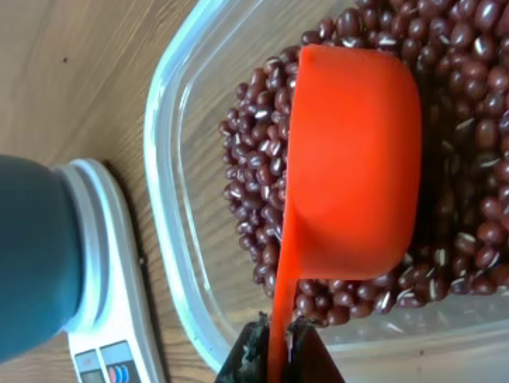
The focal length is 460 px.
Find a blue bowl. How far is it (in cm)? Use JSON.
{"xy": [16, 234], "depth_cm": 29.4}
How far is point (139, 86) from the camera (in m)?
0.346
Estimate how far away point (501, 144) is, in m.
0.114
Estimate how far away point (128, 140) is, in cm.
36.4
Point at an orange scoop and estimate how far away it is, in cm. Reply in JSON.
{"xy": [353, 164], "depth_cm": 10.3}
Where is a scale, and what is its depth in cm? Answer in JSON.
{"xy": [121, 379], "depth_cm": 34.8}
